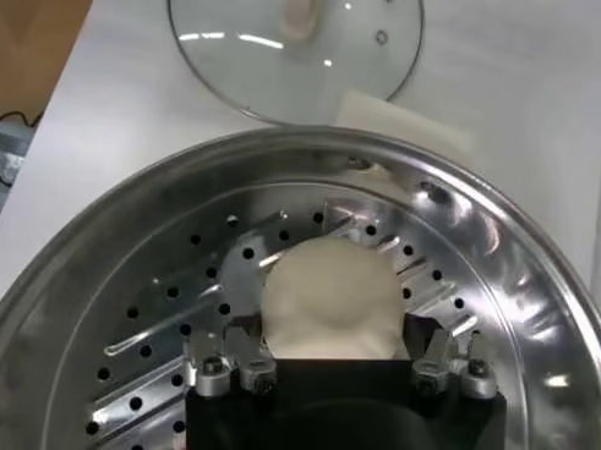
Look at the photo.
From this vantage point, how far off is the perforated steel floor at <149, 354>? Somewhere near 23.7 centimeters.
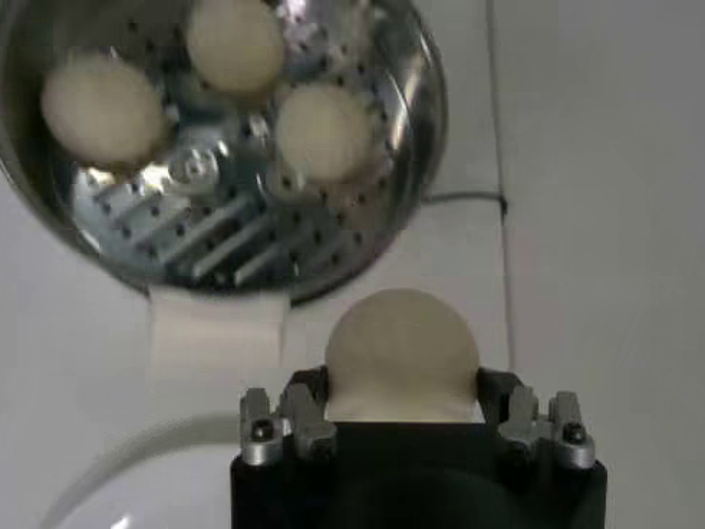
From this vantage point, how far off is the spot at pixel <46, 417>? Somewhere near 44.8 centimeters.
